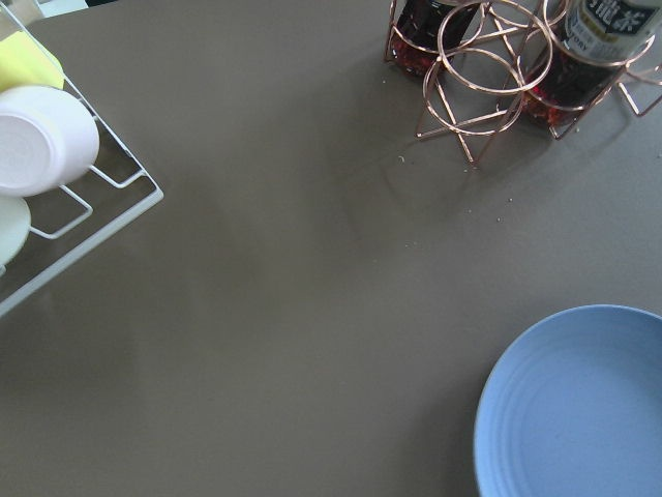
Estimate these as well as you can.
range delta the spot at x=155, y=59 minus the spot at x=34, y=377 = 4 inches.
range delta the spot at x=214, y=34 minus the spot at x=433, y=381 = 4 inches.
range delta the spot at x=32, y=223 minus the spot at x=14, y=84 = 3 inches.
